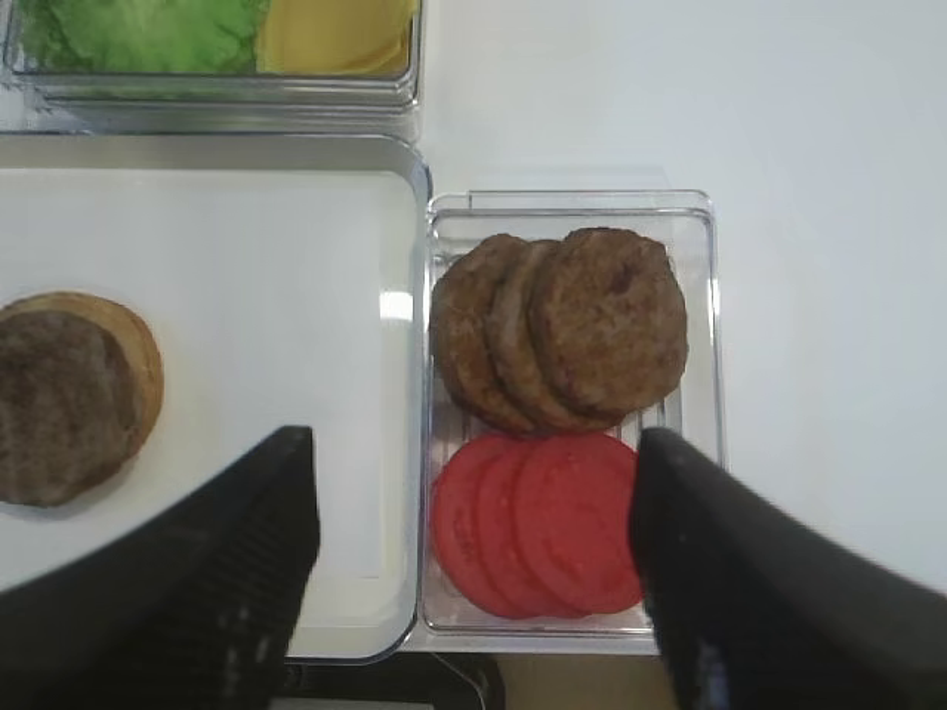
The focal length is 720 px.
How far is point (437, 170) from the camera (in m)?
0.39
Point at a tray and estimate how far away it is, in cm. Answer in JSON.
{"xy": [264, 252], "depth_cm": 38.6}
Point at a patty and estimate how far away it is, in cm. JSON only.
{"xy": [607, 306], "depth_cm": 32.8}
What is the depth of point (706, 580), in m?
0.09
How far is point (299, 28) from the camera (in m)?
0.37
